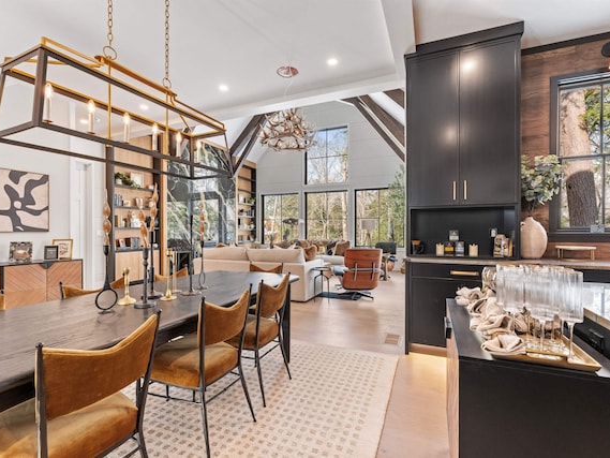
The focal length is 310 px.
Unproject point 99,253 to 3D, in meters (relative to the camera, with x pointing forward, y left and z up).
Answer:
(6.01, 4.00, -0.48)

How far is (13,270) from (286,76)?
14.6 ft

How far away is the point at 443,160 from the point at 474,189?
0.43m

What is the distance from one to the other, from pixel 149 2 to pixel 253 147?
861 cm

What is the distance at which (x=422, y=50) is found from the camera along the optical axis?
3190 mm

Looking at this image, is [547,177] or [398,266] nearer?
[547,177]

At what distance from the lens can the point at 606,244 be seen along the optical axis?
9.77ft

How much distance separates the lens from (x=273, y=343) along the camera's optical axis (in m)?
3.40

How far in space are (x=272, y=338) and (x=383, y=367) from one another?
110 cm

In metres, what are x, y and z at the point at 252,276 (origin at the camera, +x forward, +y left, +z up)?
(3.08, 0.53, -0.47)

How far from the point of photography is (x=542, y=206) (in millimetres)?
3187

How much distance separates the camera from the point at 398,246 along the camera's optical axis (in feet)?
31.2

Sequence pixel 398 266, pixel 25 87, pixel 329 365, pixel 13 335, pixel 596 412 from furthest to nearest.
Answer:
pixel 398 266, pixel 25 87, pixel 329 365, pixel 13 335, pixel 596 412

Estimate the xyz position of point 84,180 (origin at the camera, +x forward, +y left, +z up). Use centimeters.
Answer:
(594, 424, 93)

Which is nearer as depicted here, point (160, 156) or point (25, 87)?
point (160, 156)

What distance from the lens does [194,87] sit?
4216 mm

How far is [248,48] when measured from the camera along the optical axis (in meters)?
3.29

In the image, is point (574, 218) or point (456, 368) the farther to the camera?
point (574, 218)

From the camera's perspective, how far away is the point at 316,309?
4.79 metres

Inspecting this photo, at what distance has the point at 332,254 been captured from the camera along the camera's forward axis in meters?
9.41

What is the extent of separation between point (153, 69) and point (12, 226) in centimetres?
308

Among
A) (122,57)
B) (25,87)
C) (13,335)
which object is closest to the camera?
(13,335)

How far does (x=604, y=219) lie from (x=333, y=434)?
3.34 m
